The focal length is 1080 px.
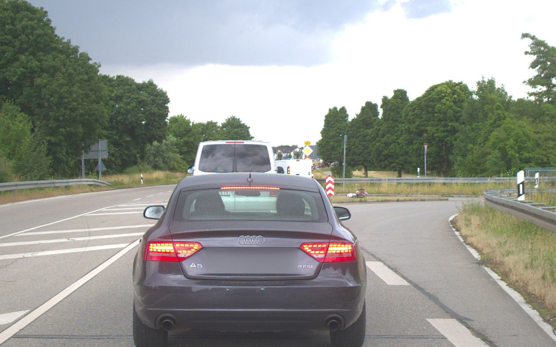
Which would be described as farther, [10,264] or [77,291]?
[10,264]

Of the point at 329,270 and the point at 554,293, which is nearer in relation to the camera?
the point at 329,270

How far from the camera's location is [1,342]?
351 inches

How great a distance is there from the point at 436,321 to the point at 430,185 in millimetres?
45960

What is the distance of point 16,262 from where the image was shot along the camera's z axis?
16.0 m

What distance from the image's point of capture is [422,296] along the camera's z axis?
39.9ft

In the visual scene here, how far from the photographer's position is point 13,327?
988 cm

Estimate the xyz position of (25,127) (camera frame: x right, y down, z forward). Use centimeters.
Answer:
(-1260, -231, 5394)

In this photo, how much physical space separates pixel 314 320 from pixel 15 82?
64.8 meters

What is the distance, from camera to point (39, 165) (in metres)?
54.4

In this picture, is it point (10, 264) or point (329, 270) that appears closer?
point (329, 270)

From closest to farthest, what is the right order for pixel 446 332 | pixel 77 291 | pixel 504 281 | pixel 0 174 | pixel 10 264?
pixel 446 332, pixel 77 291, pixel 504 281, pixel 10 264, pixel 0 174

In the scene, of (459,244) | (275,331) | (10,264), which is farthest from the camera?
(459,244)

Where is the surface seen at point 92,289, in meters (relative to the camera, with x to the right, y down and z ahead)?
(-2.19, 1.36, 12.70)

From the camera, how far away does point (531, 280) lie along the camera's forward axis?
1284 cm

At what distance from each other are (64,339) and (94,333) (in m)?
0.37

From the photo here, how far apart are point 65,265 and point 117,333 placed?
6288 millimetres

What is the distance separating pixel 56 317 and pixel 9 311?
71cm

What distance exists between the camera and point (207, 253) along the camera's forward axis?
7.64 m

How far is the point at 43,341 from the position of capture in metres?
9.00

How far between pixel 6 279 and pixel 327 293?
23.6 ft

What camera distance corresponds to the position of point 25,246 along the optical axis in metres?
18.8

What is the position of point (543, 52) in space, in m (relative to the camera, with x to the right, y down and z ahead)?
(17.45, -7.94, 71.12)
